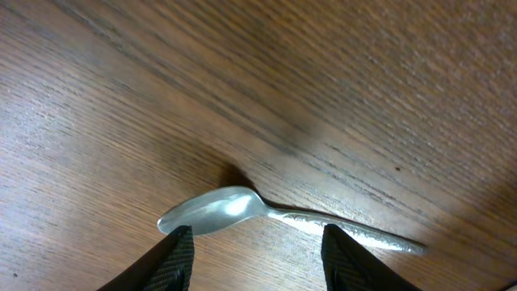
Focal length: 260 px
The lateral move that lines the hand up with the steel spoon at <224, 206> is 1.5 cm left.
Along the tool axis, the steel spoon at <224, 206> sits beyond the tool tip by 2.3 cm.
